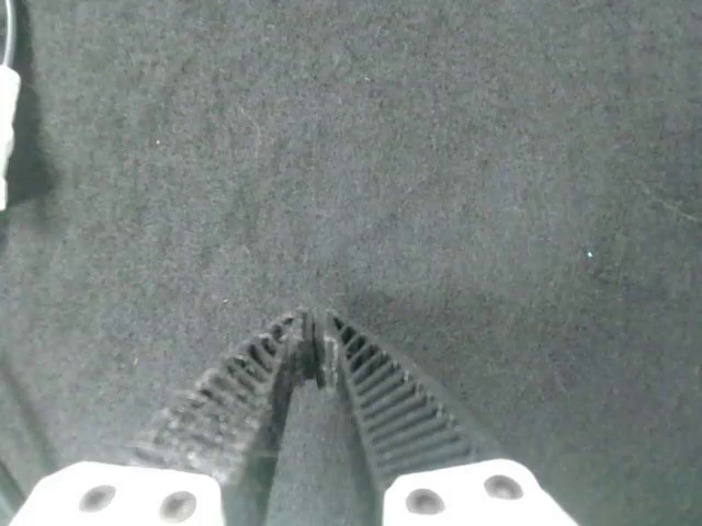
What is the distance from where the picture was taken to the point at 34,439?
0.450 ft

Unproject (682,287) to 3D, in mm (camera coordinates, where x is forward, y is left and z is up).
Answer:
(133, -90, -9)

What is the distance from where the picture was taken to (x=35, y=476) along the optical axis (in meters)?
0.14

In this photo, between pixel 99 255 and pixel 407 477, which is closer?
pixel 407 477

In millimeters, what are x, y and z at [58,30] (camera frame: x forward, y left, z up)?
(145, 83, 65)

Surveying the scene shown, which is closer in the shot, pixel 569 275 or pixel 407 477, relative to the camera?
pixel 407 477

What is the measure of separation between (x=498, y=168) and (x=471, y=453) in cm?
8.1

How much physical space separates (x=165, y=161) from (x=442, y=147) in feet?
0.26

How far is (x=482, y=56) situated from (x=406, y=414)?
0.10 meters

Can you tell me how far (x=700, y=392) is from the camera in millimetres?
132

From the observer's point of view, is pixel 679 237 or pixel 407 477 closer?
pixel 407 477

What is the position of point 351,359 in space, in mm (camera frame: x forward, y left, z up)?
(107, -1, -23)

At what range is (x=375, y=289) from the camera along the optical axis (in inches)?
5.36

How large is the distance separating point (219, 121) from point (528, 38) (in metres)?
0.09

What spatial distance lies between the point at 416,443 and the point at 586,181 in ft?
0.30

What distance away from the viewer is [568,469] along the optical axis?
132mm

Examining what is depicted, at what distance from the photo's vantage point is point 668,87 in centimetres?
13.7

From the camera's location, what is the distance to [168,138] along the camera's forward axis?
141 mm

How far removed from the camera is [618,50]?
0.454ft

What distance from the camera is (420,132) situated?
13.9cm

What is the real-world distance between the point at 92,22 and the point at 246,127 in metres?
0.06
